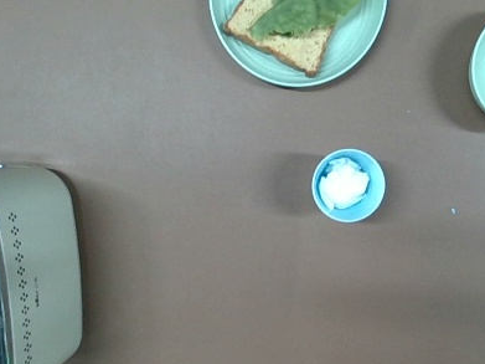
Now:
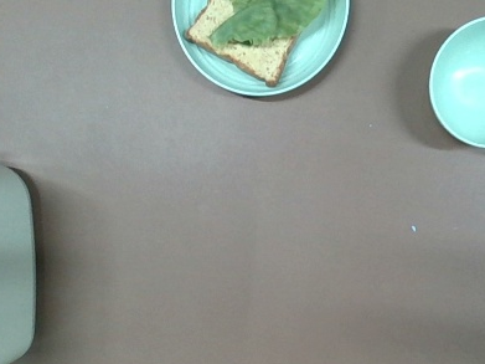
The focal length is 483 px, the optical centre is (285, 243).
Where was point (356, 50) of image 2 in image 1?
[393, 37]
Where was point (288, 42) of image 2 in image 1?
[327, 32]
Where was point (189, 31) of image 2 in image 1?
[227, 24]
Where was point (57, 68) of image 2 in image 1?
[91, 66]
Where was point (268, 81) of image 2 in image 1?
[308, 71]
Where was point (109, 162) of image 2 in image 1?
[149, 159]
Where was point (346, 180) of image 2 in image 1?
[387, 167]
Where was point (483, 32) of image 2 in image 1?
out of view
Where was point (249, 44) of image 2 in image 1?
[290, 35]
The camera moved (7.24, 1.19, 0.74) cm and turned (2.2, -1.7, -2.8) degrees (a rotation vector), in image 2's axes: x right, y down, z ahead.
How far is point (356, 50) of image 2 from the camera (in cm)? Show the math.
Match in image 1: (393, 37)
Lens distortion: small
Corrected for the turn = (393, 37) rotated by (-2.2, 1.7, 2.8) degrees = (416, 63)
Parallax in x = 416 - 356 = 60 px
Pixels from centre = 416 - 285 = 131 px
Depth = (focal length * move right - pixels from centre * move ahead) / parallax = (483 * 7.24 - 131 * 0.74) / 60 = (3496.92 - 96.94) / 60 = 3399.98 / 60 = 56.7 cm
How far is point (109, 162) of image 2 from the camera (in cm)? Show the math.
Match in image 1: (149, 159)
Lens distortion: small
Corrected for the turn = (149, 159) rotated by (-2.2, 1.7, 2.8) degrees = (169, 172)
Parallax in x = 169 - 109 = 60 px
Pixels from centre = 169 - 285 = -116 px
Depth = (focal length * move right - pixels from centre * move ahead) / parallax = (483 * 7.24 - (-116) * 0.74) / 60 = (3496.92 - (-85.84)) / 60 = 3582.76 / 60 = 59.7 cm
